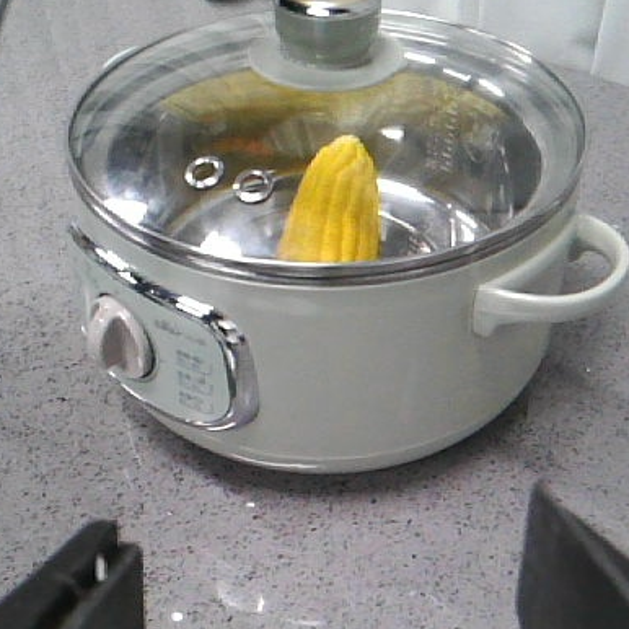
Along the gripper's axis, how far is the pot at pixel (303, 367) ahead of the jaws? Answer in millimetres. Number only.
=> 201
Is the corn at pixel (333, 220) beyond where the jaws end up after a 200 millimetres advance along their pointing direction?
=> Yes.
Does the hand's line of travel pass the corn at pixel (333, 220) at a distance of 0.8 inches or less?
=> Yes.
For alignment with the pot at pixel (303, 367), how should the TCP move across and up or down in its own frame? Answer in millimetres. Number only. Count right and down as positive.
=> [-7, 47]
